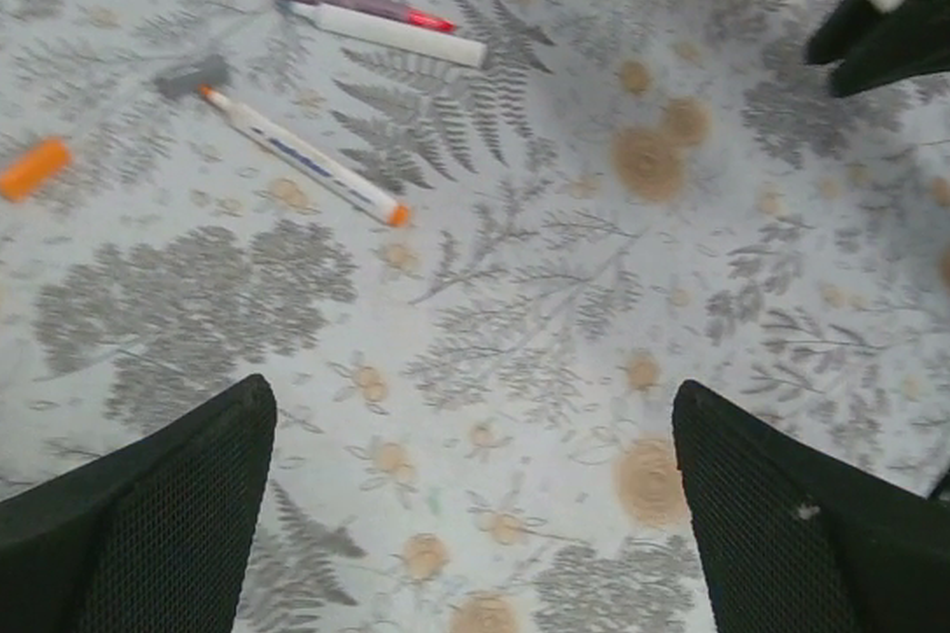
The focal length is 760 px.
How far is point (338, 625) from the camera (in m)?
0.299
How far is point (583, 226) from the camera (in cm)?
39.1
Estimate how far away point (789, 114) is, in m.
0.460
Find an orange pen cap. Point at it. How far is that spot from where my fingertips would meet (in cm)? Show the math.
Where the fingertips would meet: at (477, 393), depth ≈ 14.9 cm
Orange pen cap: at (44, 159), depth ≈ 31.3 cm
Ahead = object depth - fingertip depth = 31.3 - 14.9 = 16.4 cm
Right of the fingertips ≈ -18.4 cm
Down from the fingertips ≈ -7.7 cm
Total distance = √(ahead² + right² + down²) = √(16.4² + (-18.4)² + (-7.7)²) = 25.8 cm
